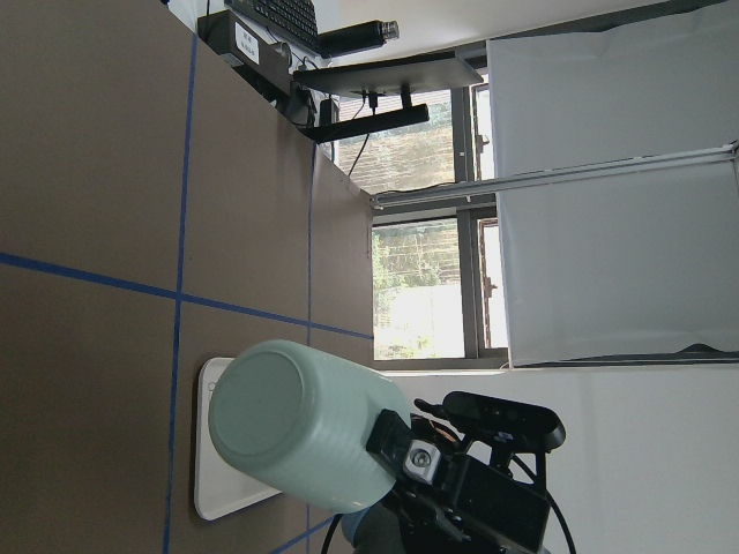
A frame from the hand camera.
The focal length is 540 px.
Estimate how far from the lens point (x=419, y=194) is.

144 cm.

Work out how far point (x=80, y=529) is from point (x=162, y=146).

47 cm.

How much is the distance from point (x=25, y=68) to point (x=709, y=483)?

229 cm.

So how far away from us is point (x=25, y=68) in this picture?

54 cm.

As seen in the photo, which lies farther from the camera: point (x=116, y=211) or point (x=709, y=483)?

Point (x=709, y=483).

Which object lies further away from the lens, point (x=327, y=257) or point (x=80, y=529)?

Point (x=327, y=257).

